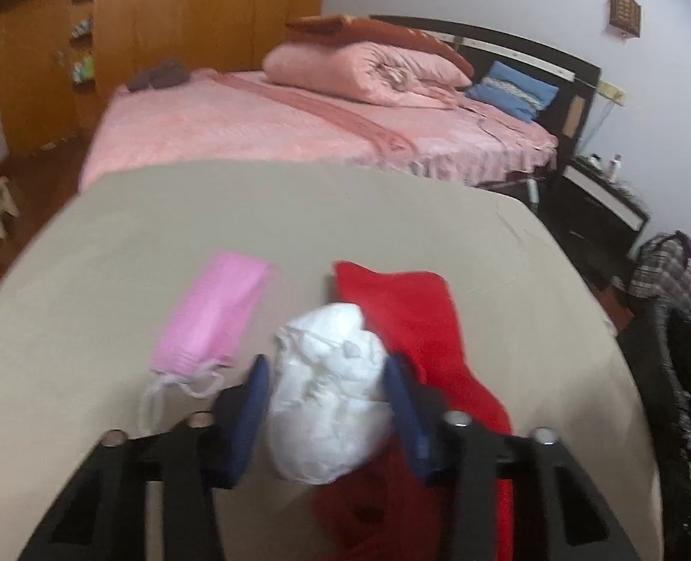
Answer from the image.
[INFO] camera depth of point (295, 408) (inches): 4.1
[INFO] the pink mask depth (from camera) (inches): 5.5
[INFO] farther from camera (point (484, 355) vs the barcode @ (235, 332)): Barcode not found.
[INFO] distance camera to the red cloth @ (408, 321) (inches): 6.3
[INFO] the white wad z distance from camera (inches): 4.1
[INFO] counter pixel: (378, 227)
